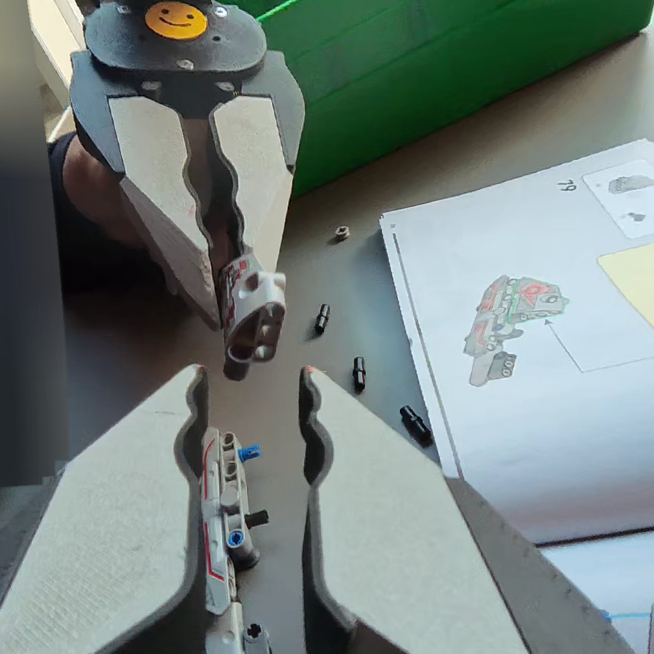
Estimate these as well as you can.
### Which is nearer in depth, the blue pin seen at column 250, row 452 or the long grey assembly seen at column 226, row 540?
the long grey assembly

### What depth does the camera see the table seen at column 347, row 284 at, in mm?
287 mm

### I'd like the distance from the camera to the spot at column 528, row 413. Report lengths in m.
0.18 m

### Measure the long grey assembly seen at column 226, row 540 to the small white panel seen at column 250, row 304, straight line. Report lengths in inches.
4 in

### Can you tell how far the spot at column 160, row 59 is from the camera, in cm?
22 cm

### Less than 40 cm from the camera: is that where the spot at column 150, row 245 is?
yep

